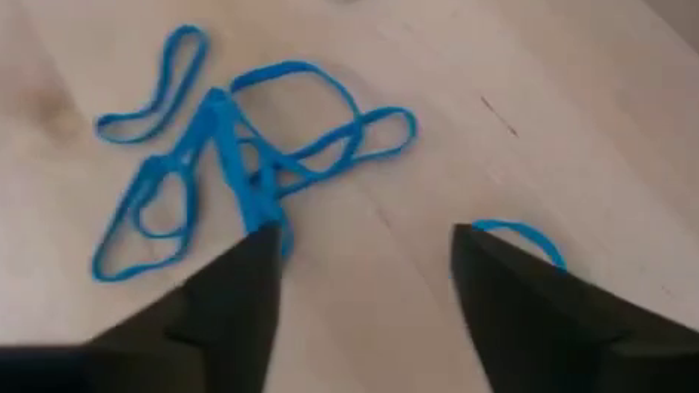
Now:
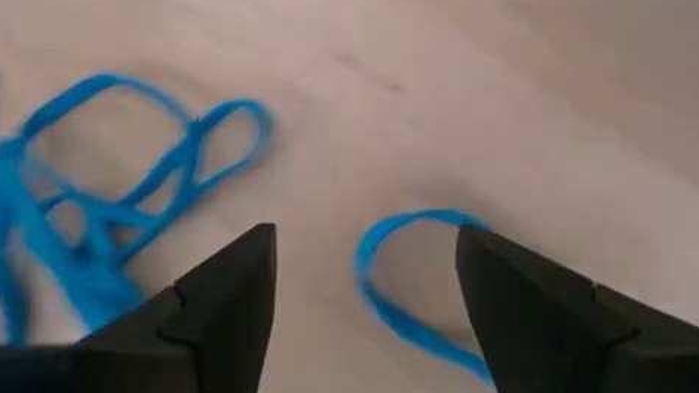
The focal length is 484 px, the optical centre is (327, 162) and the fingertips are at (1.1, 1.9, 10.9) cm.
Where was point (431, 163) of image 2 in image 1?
[527, 191]
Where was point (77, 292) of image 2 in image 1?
[245, 206]
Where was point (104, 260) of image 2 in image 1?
[267, 190]
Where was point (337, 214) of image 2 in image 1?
[448, 207]
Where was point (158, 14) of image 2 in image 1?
[352, 31]
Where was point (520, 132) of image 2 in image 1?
[600, 188]
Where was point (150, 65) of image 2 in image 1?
[337, 66]
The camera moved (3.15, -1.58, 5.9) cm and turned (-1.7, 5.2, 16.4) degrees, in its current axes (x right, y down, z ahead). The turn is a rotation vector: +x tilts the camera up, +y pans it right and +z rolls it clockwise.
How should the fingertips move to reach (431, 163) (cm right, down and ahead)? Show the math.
Match in image 1: (527, 191)
Lens distortion: small
Without the rotation = (527, 191) rotated by (1.7, -5.2, -16.4) degrees = (476, 126)
Parallax in x = 476 − 431 = 45 px
Pixels from centre = 476 − 327 = 149 px
Depth = (focal length × move right − pixels from centre × move ahead) ÷ parallax = (484 × 3.15 − 149 × 5.9) ÷ 45 = (1524.6 − 879.1) ÷ 45 = 645.5 ÷ 45 = 14.3 cm
Right of the camera = (x − centre x) × depth ÷ focal length = (431 − 327) × 14.3 ÷ 484 = 3.1 cm
Down from the camera = (y − centre y) × depth ÷ focal length = (163 − 162) × 14.3 ÷ 484 = 0.0 cm
Offset = (right, down, depth) − fingertips = (3.1, 0.0, 14.3) − (1.1, 1.9, 10.9) = (2.0, -1.9, 3.4) cm
Between the fingers? no
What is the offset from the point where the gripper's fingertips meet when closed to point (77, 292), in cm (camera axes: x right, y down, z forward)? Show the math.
Match in image 1: (245, 206)
Lens distortion: small
Without the rotation = (245, 206) rotated by (1.7, -5.2, -16.4) degrees = (214, 220)
Parallax in x = 214 − 77 = 137 px
Pixels from centre = 214 − 327 = -113 px
Depth = (focal length × move right − pixels from centre × move ahead) ÷ parallax = (484 × 3.15 − (-113) × 5.9) ÷ 137 = (1524.6 − (-666.7)) ÷ 137 = 2191.3 ÷ 137 = 16.0 cm
Right of the camera = (x − centre x) × depth ÷ focal length = (77 − 327) × 16.0 ÷ 484 = -8.3 cm
Down from the camera = (y − centre y) × depth ÷ focal length = (292 − 162) × 16.0 ÷ 484 = 4.3 cm
Offset = (right, down, depth) − fingertips = (-8.3, 4.3, 16.0) − (1.1, 1.9, 10.9) = (-9.4, 2.4, 5.1) cm
Between the fingers? no
